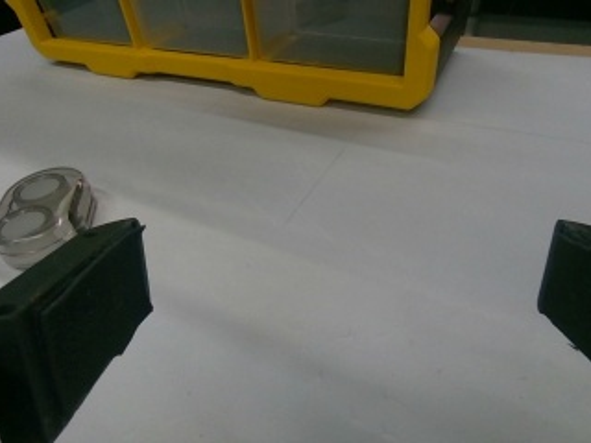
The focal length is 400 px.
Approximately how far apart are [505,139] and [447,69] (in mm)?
119

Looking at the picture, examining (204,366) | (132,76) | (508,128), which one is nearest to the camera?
(204,366)

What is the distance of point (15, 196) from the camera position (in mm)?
211

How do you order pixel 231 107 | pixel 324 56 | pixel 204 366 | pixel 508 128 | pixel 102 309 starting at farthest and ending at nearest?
pixel 231 107
pixel 324 56
pixel 508 128
pixel 204 366
pixel 102 309

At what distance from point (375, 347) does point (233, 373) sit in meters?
0.052

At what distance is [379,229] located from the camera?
194mm

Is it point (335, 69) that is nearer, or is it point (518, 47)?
point (335, 69)

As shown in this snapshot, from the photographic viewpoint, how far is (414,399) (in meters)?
0.131

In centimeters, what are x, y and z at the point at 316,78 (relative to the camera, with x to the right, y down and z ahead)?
(1.5, -10.0, 28.1)

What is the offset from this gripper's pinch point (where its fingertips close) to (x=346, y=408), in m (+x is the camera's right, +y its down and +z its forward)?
(0.004, 0.055, 0.019)

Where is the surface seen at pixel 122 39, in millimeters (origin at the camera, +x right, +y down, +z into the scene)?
(-154, -162, 361)

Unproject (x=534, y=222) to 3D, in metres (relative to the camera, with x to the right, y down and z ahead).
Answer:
(0.115, 0.000, 0.188)

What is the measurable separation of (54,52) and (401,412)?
1.455 feet

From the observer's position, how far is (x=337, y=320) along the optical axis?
0.157m

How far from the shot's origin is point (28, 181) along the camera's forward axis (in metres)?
0.221

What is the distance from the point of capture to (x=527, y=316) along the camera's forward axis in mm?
150

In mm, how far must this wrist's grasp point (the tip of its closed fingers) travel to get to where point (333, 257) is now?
72

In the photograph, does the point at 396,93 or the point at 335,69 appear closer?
the point at 396,93

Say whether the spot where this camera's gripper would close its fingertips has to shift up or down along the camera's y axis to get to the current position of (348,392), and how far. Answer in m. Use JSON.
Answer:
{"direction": "down", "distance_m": 0.051}

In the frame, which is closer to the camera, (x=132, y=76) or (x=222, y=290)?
(x=222, y=290)

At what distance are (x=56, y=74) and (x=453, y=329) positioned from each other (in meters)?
0.426

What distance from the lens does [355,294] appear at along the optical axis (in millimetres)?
165

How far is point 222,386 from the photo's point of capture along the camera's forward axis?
0.141 meters

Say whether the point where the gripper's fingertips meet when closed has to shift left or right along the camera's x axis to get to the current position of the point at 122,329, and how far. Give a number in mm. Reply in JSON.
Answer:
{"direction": "left", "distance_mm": 45}

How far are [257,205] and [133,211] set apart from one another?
6.8 centimetres

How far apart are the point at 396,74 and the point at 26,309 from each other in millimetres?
259

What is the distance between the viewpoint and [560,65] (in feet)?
1.064
